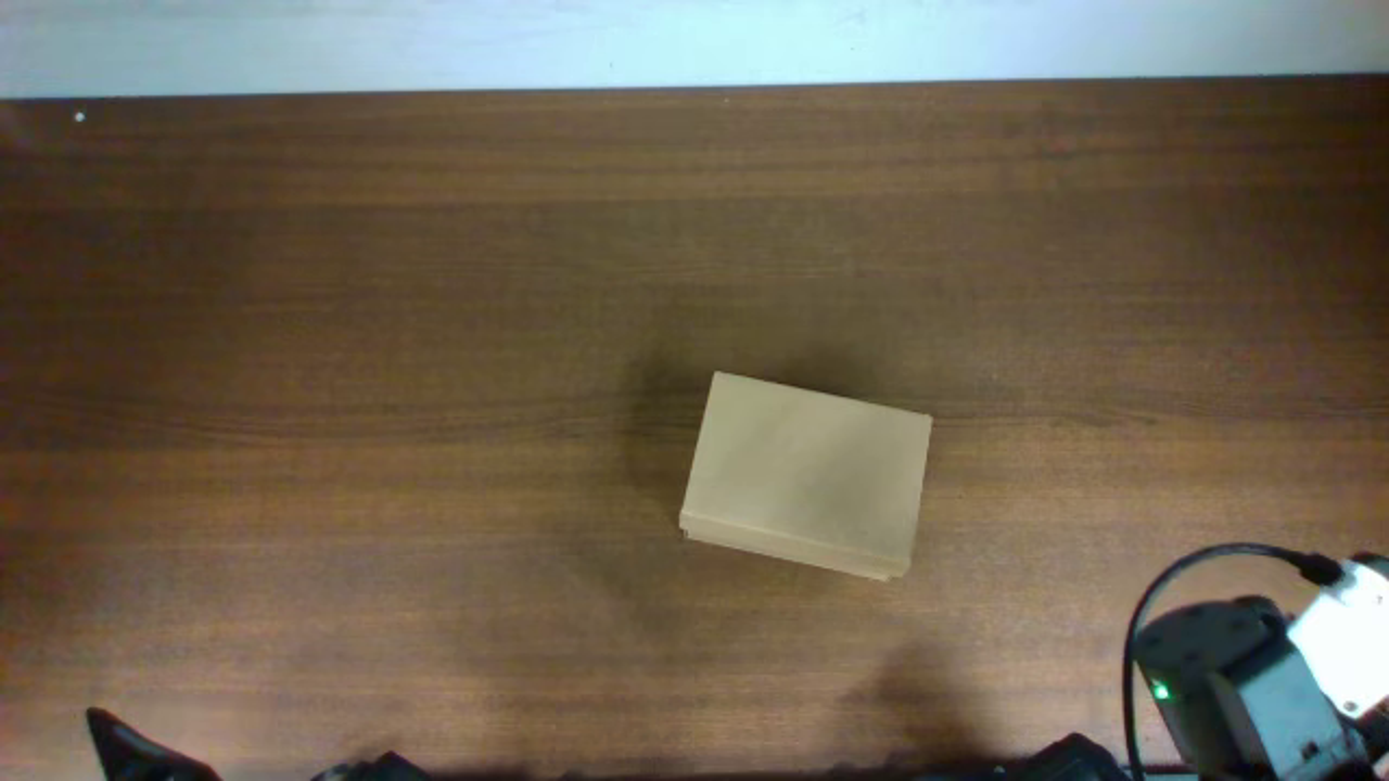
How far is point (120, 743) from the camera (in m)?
0.556
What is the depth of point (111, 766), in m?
0.545
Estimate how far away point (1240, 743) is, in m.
0.432
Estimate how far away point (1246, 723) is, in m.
0.420
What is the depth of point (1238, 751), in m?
0.437
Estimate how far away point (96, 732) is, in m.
0.573
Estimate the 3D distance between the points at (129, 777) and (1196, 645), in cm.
55.0
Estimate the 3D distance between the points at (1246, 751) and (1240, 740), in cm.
0.5
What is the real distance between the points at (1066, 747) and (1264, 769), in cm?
30.6
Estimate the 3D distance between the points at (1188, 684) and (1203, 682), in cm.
0.6
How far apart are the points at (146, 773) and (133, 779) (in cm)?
0.7
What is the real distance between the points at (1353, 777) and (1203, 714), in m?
0.063
